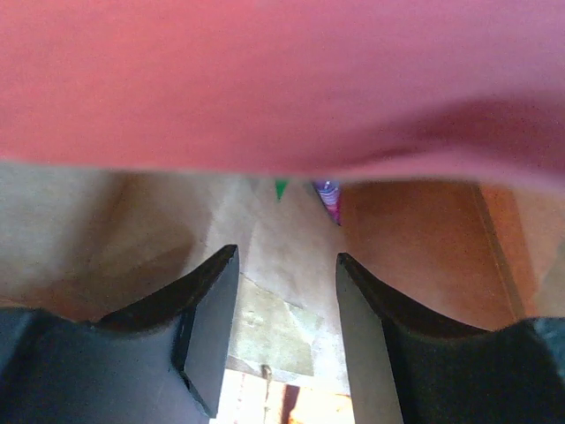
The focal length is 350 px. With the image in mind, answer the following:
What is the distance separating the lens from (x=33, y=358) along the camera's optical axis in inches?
1.40

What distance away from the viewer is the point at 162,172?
134mm

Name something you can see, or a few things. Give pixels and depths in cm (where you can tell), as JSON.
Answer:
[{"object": "purple packet", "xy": [328, 196], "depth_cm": 29.0}, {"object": "green packet", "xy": [281, 187]}]

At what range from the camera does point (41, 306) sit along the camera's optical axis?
0.297 feet

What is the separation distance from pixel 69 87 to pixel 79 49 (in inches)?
0.44

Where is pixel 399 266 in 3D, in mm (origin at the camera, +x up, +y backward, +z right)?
(-46, -312, 101)

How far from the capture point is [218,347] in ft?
0.362

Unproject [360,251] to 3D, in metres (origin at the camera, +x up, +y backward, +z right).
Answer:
(-0.035, -0.337, 0.071)

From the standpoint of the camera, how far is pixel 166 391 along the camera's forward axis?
6.7 cm

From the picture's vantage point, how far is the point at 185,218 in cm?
14.5

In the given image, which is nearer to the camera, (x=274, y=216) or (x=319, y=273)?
(x=274, y=216)

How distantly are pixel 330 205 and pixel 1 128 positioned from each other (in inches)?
9.37

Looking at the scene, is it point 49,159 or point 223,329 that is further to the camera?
point 223,329

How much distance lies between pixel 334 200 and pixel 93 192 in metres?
0.214

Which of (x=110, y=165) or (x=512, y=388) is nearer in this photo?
(x=512, y=388)

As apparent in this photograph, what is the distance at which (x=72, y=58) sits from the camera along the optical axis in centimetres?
9.6

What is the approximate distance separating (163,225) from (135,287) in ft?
0.084

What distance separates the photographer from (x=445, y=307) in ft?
0.912
